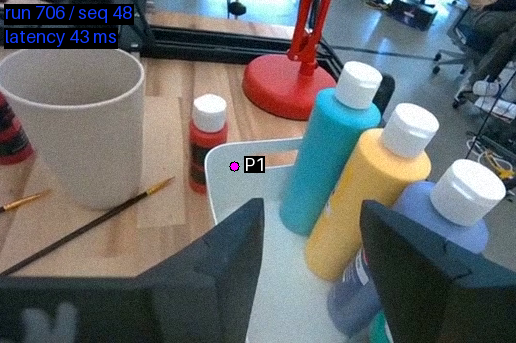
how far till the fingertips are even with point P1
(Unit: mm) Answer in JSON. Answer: {"value_mm": 160}
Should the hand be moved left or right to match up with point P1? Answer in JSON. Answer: {"value": "left"}
